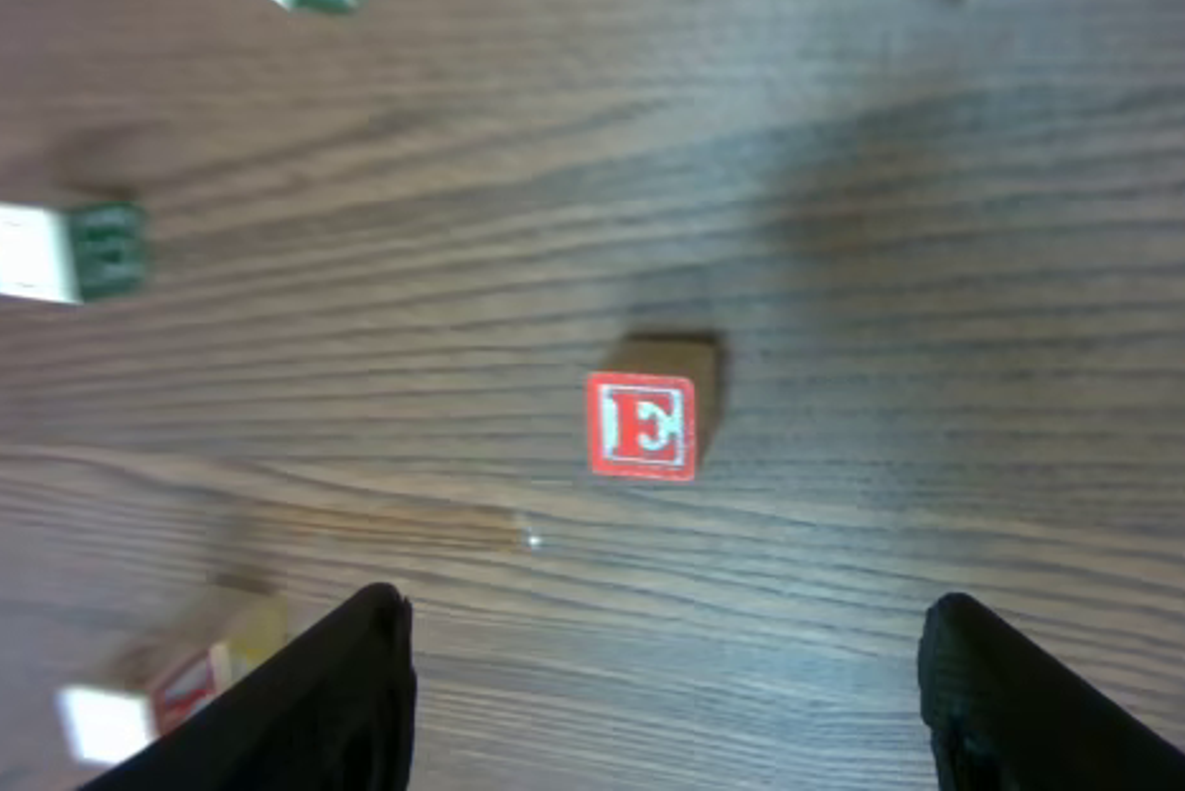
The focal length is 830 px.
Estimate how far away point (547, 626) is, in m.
0.285
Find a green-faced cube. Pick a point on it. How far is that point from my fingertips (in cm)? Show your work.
Where the fingertips would meet: at (685, 633), depth ≈ 9.5 cm
Green-faced cube: at (52, 255), depth ≈ 24.5 cm
Forward = object depth − fingertip depth = 24.5 − 9.5 = 15.0 cm
Right of the fingertips ≈ -19.1 cm
Down from the fingertips ≈ -5.7 cm
Total distance = √(forward² + right² + down²) = √(15.0² + (-19.1)² + (-5.7)²) = 24.9 cm
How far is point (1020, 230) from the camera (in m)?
0.213
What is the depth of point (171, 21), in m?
0.249
